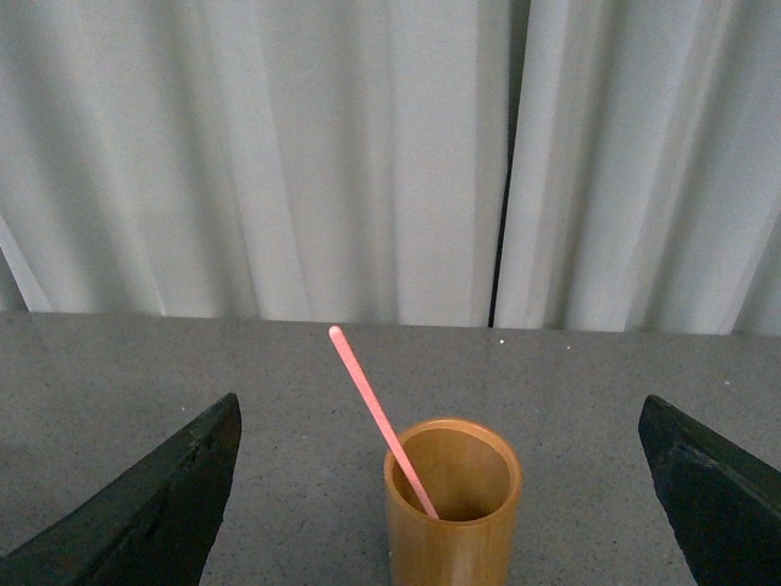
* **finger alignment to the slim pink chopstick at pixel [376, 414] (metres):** left by 0.017, then down by 0.124
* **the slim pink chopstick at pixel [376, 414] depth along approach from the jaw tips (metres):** 0.130
